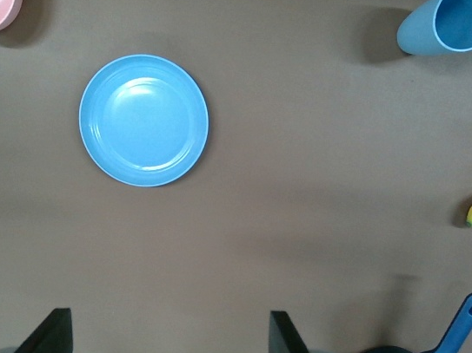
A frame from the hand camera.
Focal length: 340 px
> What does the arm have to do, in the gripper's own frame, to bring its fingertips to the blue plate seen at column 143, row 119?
68 millimetres to the left, then 138 millimetres up, then 383 millimetres forward
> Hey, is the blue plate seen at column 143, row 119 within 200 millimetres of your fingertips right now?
no
